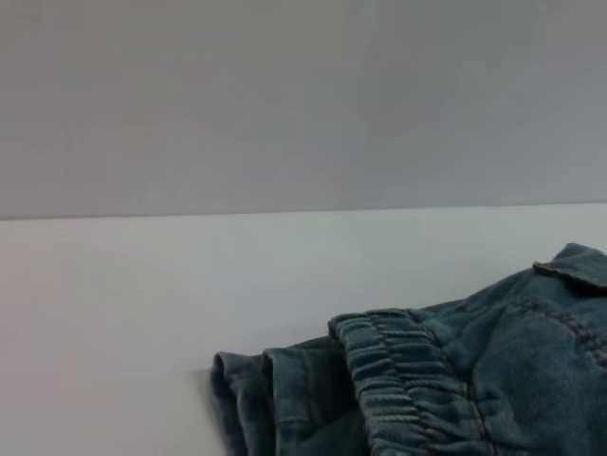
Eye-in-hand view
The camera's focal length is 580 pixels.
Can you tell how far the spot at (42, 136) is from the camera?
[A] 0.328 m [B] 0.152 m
[A] 0.328 m
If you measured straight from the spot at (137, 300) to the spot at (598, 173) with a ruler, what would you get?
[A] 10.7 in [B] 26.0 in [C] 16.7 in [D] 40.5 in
[C] 16.7 in
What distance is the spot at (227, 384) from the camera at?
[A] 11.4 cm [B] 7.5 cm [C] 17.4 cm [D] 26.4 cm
[D] 26.4 cm
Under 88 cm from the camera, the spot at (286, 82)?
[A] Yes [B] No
[A] Yes
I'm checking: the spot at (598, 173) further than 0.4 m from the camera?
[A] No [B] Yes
[B] Yes
